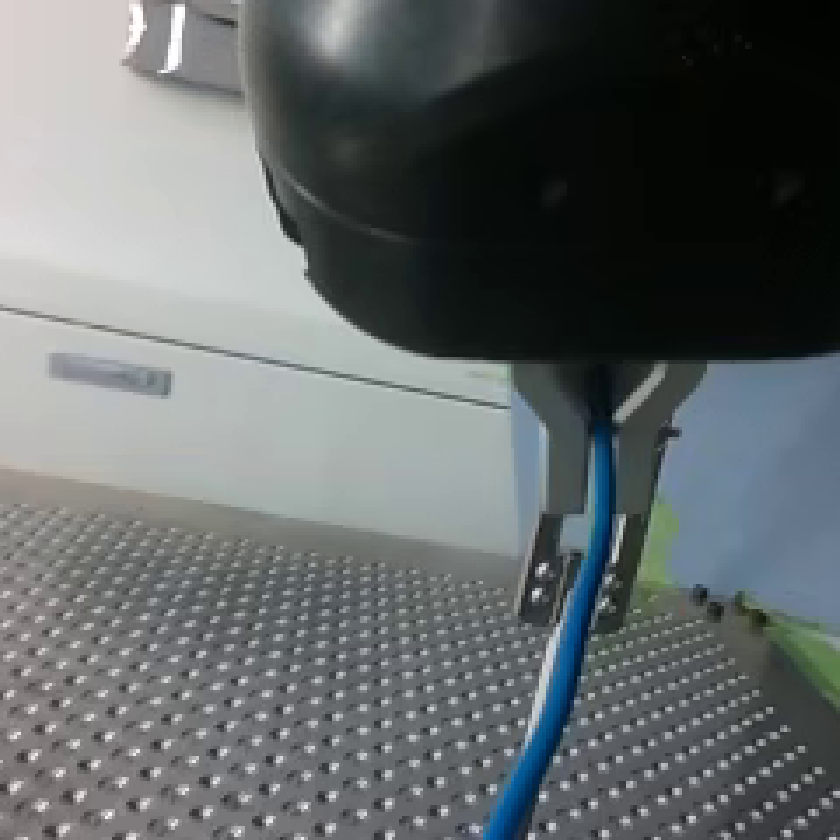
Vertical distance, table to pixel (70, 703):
0mm
